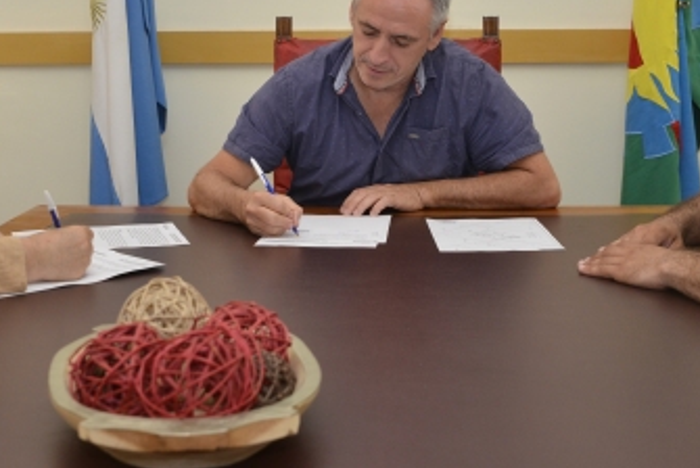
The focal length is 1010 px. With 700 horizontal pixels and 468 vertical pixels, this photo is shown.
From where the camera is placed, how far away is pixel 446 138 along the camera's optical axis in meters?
2.50

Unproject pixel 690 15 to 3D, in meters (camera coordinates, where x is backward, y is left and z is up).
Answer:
(-3.18, -1.08, 0.69)

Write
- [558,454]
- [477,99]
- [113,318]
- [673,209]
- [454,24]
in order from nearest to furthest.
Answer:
1. [558,454]
2. [113,318]
3. [673,209]
4. [477,99]
5. [454,24]

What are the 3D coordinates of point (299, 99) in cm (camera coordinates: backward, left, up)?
(-250, 13, 34)

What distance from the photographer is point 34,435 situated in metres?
1.05

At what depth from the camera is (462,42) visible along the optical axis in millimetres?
2824

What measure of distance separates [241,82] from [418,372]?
250 centimetres

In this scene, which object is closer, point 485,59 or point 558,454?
point 558,454

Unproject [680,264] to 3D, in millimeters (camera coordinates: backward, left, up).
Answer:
(-1586, -515, -47)

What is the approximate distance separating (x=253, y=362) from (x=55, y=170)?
115 inches

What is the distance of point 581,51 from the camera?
3493 mm

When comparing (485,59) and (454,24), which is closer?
(485,59)

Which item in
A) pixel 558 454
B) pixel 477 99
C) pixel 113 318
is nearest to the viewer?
pixel 558 454

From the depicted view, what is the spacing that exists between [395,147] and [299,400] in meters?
1.59

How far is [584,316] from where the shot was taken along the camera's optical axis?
1475 millimetres

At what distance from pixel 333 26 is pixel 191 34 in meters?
0.50

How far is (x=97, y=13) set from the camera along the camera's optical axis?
3240mm

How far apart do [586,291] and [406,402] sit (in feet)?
1.83

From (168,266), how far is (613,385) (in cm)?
84

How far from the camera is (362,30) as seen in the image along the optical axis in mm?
2370

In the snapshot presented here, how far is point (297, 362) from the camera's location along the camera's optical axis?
41.7 inches

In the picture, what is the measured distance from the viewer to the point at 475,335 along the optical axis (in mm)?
1388

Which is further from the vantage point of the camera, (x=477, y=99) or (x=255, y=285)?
(x=477, y=99)
